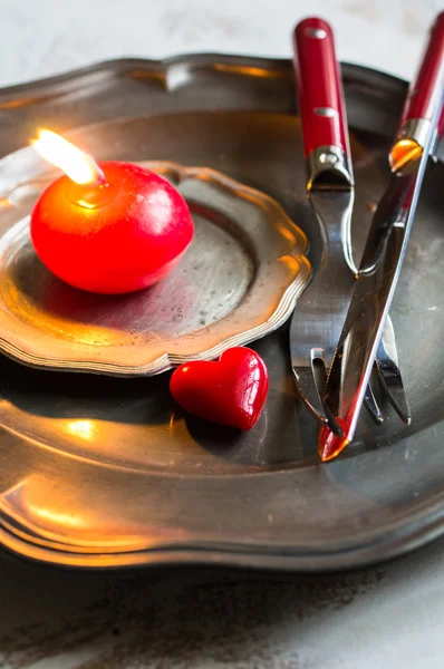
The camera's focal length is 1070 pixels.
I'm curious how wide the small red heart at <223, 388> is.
0.025m
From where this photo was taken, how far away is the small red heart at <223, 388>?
0.274m
